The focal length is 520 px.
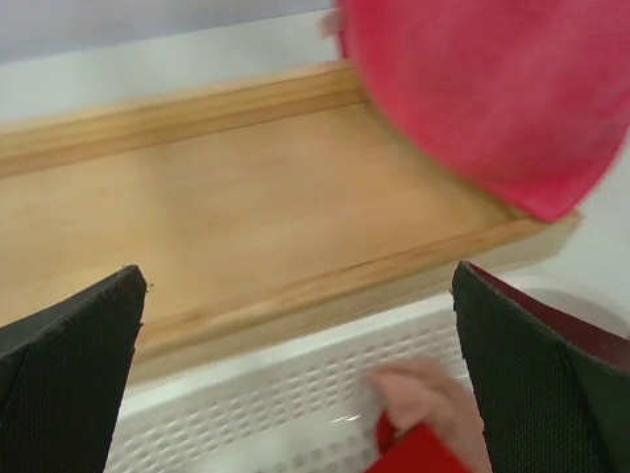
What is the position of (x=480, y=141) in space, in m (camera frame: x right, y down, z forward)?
(0.125, -0.072, 0.391)

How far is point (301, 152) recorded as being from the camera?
1.577ft

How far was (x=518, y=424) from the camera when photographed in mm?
107

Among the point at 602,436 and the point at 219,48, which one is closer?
the point at 602,436

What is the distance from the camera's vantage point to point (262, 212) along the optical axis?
0.437 m

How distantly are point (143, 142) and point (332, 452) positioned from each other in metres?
0.312

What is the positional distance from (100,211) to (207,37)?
27.5 centimetres

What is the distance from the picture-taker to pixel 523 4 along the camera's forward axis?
0.313 meters

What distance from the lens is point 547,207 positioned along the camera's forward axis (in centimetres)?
38.1

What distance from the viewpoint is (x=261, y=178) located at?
459 millimetres

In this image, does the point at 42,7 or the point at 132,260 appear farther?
the point at 42,7

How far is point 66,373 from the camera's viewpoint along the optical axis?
100mm

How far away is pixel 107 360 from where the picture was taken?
121 millimetres

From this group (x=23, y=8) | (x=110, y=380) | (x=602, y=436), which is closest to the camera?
(x=602, y=436)

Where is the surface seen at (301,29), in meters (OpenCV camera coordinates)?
(-0.017, -0.250, 0.610)

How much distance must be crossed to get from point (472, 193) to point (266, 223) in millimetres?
185

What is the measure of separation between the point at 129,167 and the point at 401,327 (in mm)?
292

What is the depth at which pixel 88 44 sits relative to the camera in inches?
22.77

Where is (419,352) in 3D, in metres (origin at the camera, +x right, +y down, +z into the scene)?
(0.065, 0.072, 0.326)

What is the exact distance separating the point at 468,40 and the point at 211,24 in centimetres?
37.0

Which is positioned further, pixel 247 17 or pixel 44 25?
pixel 247 17

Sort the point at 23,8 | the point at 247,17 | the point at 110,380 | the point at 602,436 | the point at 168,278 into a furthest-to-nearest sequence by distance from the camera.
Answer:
the point at 247,17
the point at 23,8
the point at 168,278
the point at 110,380
the point at 602,436

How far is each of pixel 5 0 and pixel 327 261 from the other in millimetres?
443
